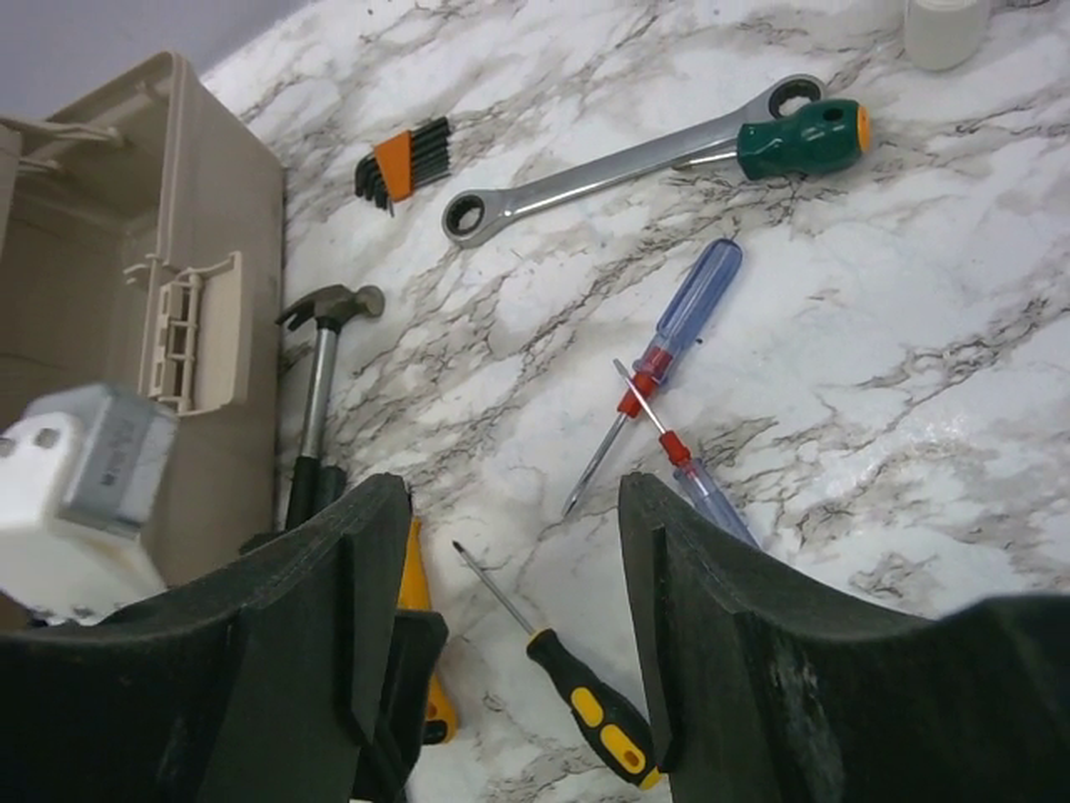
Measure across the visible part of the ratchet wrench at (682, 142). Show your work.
Physical size: about 23.3 cm
Edges: (443, 227), (826, 92)
Apparent size = sqrt((826 - 443)^2 + (227 - 92)^2) = 406 px
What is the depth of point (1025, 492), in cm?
26.9
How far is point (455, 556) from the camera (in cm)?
37.2
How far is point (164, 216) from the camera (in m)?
0.380
